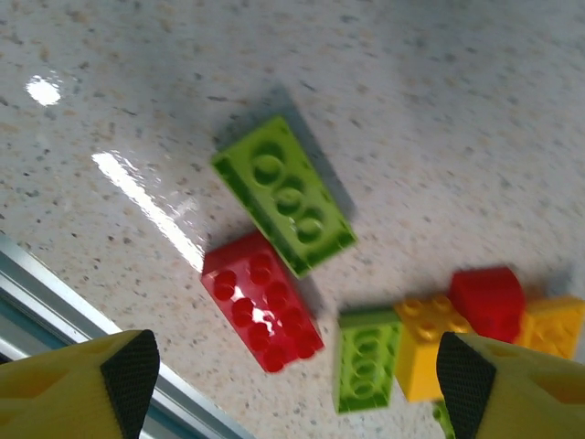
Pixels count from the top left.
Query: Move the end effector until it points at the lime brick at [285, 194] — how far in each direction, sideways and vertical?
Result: 0.5 cm left and 1.7 cm up, then it's aligned.
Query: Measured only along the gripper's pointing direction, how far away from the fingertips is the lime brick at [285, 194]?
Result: 6.4 cm ahead.
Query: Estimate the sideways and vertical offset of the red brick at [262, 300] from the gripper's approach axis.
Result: To center the red brick at [262, 300] on the tool axis, the gripper moves 1.5 cm left and 2.6 cm down.
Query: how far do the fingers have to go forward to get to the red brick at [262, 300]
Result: Estimated 5.1 cm.
